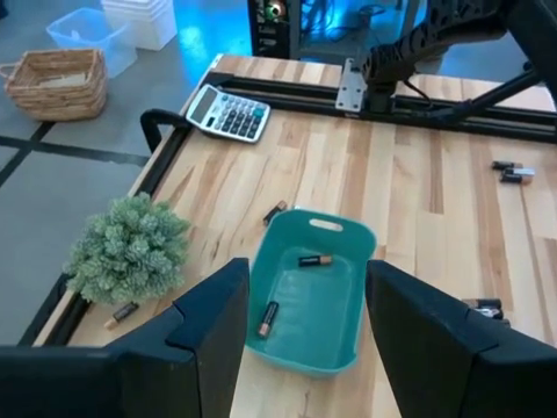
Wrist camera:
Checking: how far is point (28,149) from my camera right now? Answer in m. about 2.07 m
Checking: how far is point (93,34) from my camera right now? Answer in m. about 2.53 m
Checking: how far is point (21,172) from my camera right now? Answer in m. about 1.96 m
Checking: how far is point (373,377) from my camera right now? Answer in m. about 0.46 m
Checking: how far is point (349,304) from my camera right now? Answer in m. about 0.52 m
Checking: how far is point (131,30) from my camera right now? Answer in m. about 2.49 m
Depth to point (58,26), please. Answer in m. about 2.40 m
